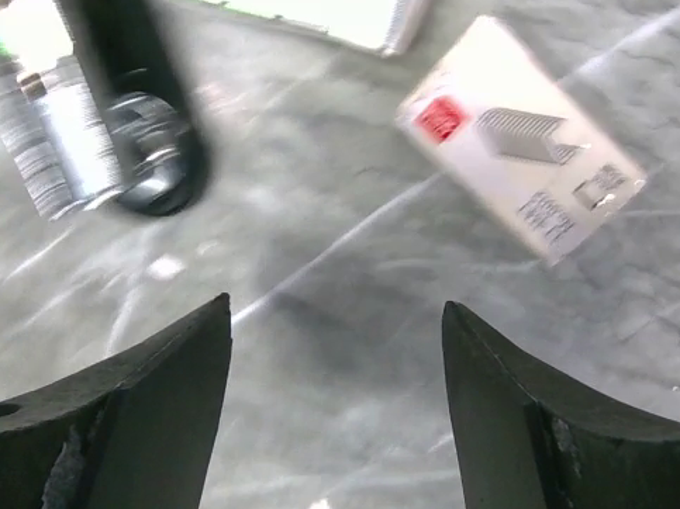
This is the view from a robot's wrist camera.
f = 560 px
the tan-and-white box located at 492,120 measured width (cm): 3.1
